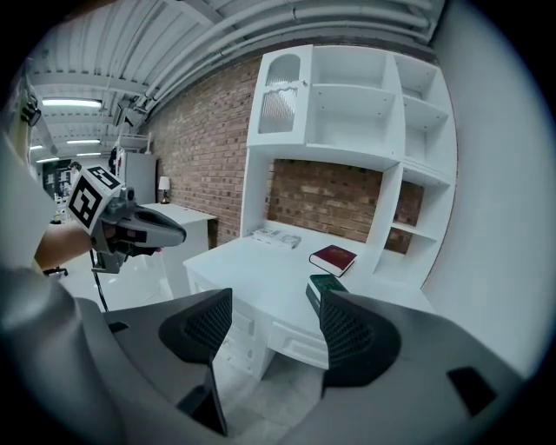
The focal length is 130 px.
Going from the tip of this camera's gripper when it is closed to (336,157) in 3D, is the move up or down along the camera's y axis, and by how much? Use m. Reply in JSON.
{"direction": "up", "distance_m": 0.393}

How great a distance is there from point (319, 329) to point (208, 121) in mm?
1780

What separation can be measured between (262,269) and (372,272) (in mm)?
489

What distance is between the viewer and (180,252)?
0.92 m

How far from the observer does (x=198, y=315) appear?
5.2 centimetres

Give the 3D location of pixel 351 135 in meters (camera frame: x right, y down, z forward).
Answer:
(0.436, -0.524, 0.611)

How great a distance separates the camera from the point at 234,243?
2.202ft

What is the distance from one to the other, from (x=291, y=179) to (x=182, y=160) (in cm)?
145.8

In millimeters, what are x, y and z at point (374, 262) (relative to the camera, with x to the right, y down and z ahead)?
(438, 161, 492)

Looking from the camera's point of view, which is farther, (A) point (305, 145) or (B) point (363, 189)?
(B) point (363, 189)

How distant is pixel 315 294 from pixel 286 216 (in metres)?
0.67

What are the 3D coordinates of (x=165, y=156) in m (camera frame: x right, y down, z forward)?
(-1.691, -1.054, 1.521)

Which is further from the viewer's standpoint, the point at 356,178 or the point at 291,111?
the point at 356,178

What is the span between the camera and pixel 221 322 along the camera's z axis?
73mm

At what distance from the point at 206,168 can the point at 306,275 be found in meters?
1.33

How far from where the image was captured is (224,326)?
7.5 cm

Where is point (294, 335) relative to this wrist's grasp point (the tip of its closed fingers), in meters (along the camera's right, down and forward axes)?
(0.054, 0.235, 0.176)

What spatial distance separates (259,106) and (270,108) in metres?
0.07

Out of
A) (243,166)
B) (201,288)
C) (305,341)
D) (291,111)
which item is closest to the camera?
(305,341)

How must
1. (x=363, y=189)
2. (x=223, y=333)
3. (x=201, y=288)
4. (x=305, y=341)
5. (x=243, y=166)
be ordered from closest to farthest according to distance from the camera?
(x=223, y=333), (x=305, y=341), (x=201, y=288), (x=363, y=189), (x=243, y=166)

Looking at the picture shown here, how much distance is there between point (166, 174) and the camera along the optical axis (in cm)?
155.9

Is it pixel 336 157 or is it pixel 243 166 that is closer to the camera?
pixel 336 157

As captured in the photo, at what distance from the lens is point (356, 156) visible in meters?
0.48

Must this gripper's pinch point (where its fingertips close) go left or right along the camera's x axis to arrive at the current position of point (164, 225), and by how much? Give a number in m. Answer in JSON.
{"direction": "left", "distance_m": 0.173}

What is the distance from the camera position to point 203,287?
1.362ft

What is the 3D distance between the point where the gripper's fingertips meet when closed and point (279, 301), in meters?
0.30

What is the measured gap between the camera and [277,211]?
3.190 feet
